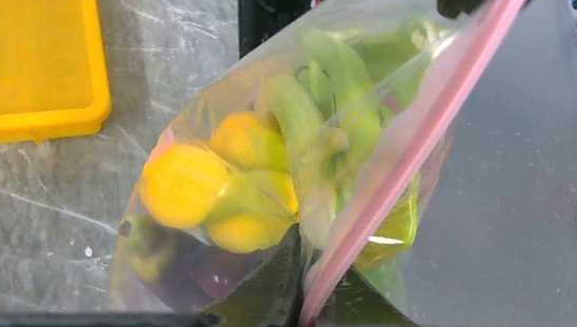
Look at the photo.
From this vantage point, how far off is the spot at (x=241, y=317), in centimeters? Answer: 7.8
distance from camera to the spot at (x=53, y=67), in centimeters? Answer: 45.2
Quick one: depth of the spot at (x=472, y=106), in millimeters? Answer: 553
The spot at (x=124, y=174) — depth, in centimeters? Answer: 43.3
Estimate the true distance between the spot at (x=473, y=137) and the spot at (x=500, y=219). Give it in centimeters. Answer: 10.4
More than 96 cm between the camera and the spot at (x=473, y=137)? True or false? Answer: False
